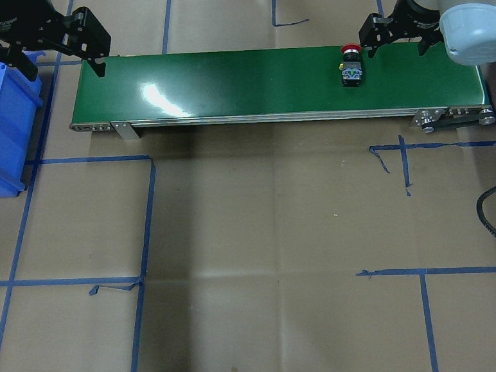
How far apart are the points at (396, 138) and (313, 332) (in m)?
0.398
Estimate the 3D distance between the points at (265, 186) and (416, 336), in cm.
36.3
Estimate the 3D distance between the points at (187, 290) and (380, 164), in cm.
42.7
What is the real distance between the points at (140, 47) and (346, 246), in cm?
62.2
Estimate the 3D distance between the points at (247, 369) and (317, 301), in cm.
15.8
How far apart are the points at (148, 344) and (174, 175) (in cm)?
30.6
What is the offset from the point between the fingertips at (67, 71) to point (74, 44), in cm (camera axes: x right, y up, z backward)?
3.6, 1.9, 6.4
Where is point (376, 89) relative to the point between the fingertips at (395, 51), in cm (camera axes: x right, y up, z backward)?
-1.9, -5.9, -5.9
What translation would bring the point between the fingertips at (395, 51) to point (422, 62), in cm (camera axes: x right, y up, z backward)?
7.3, -0.5, -7.2
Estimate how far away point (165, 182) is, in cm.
87.1
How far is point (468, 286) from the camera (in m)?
0.765
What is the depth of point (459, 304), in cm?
74.7
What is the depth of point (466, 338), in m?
0.733
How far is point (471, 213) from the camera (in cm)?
82.2
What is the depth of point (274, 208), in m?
0.839
